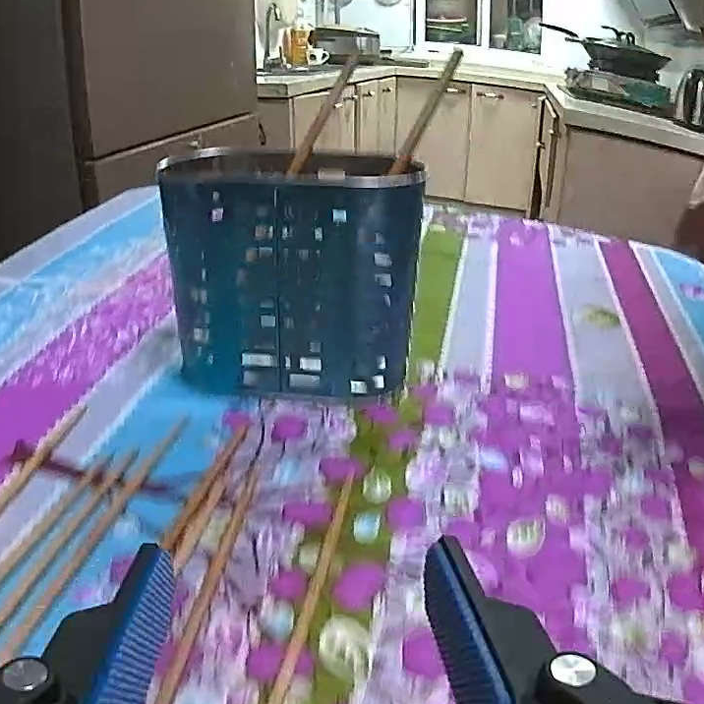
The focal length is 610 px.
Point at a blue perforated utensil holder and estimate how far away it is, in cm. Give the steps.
Location: (293, 274)
Edge pixels: (172, 268), (415, 279)
Apparent span = √((415 - 172)² + (279 - 268)²) = 243 px
Physical span ≈ 14.1 cm
Distance from the camera = focal length × physical span / apparent span = 610 × 14.1 / 243 = 35.4 cm
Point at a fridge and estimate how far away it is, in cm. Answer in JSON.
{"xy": [124, 43], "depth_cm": 86.1}
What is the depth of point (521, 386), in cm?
38.9
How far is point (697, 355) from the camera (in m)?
0.424
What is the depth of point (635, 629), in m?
0.232
